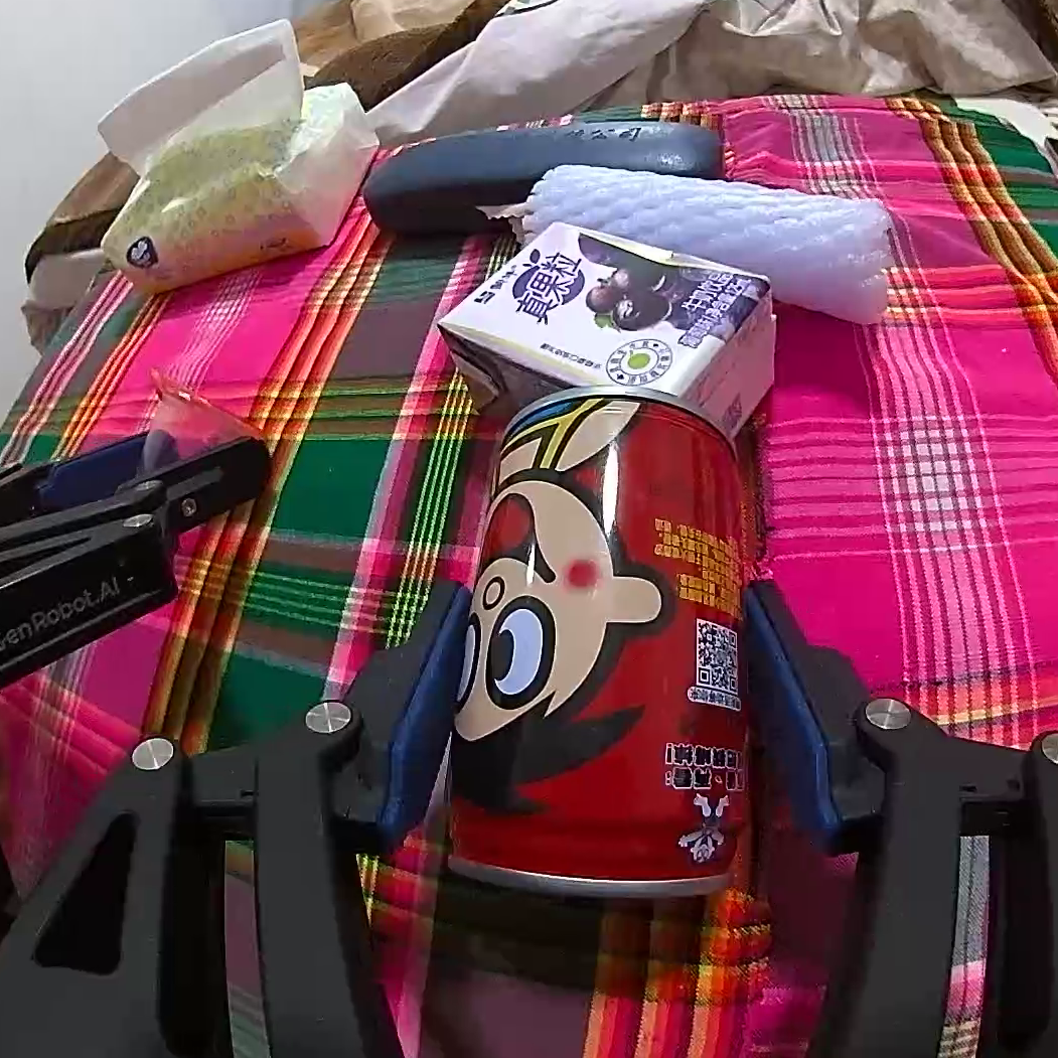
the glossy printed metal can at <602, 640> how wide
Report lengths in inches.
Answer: 1.8 inches.
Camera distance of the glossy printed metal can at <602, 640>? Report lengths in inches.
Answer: 3.5 inches.
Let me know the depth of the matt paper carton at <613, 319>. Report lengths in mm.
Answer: 140 millimeters.
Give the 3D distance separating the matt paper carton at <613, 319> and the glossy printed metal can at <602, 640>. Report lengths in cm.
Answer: 7.8 centimeters.
